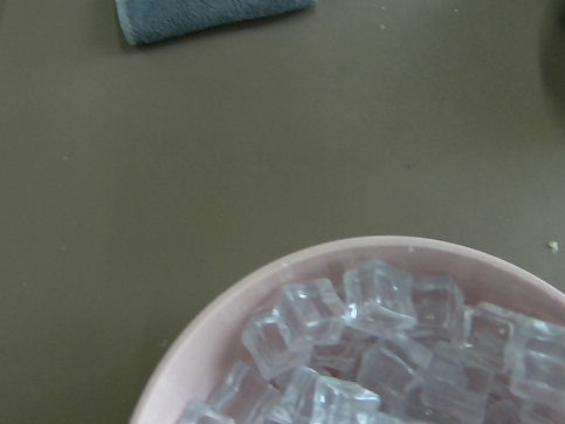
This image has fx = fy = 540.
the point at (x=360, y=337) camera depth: 23.2 centimetres
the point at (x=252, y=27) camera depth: 33.3 centimetres
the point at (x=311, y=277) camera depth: 22.6 centimetres
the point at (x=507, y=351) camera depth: 20.8 centimetres
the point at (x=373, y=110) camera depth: 31.8 centimetres
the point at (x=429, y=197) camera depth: 30.7 centimetres
